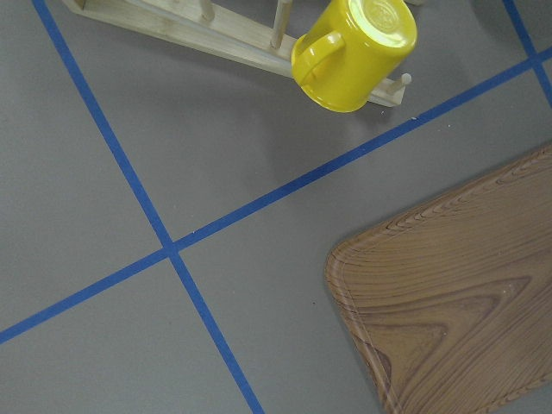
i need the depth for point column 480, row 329 38.6 cm.
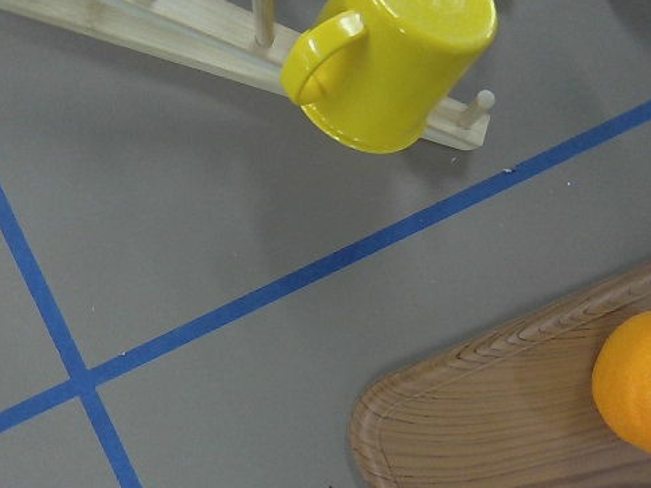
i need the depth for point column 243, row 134 35.2 cm.
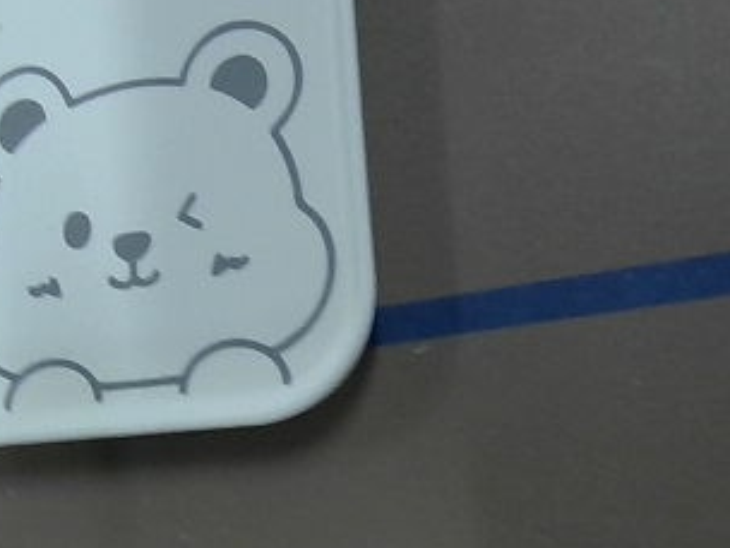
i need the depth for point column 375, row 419 28.7 cm.
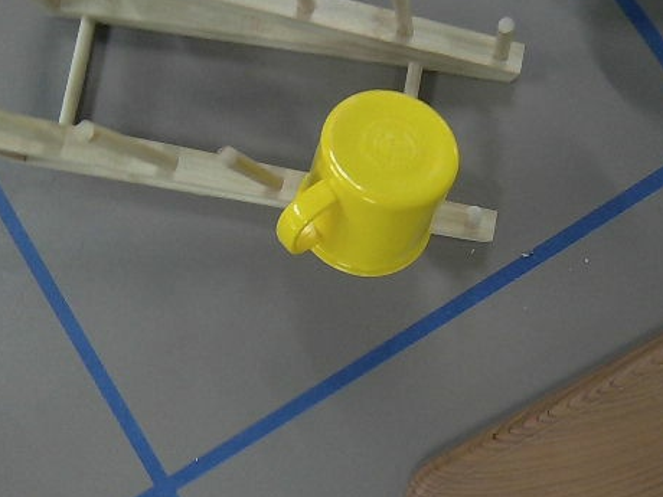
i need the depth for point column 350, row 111 30.8 cm.
